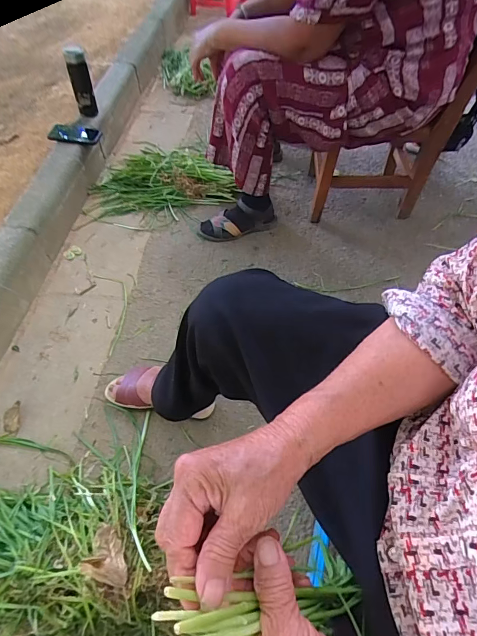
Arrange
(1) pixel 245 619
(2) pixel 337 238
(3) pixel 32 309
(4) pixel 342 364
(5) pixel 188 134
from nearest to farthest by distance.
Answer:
(1) pixel 245 619 → (4) pixel 342 364 → (3) pixel 32 309 → (2) pixel 337 238 → (5) pixel 188 134

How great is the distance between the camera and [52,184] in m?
1.101

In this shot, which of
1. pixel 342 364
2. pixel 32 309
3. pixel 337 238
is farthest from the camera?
pixel 337 238

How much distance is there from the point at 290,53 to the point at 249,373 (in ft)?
2.555

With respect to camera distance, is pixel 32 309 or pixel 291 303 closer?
pixel 291 303

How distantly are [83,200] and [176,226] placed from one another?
1.107ft

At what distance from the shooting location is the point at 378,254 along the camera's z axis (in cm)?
110.6

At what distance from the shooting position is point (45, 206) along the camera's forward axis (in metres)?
1.061

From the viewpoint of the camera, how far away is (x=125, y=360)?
92.0 cm

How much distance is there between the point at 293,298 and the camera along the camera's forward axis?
1.383 ft

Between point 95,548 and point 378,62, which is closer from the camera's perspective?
point 95,548

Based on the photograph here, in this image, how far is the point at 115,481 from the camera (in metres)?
0.732

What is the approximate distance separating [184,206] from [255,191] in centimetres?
30.2

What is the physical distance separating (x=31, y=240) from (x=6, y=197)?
28.1 cm

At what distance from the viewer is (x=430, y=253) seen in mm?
1104

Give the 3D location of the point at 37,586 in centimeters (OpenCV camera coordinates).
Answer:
(-31.9, 42.8, 60.8)

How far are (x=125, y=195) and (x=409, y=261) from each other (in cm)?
92.2

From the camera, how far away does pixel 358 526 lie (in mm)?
355

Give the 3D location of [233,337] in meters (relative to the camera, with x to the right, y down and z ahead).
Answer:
(-0.005, 0.022, 0.420)

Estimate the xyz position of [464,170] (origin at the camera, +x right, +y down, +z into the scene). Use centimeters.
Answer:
(80.0, -52.2, 135.4)

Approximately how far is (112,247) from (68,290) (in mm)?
191

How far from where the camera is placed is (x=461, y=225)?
1.174 meters
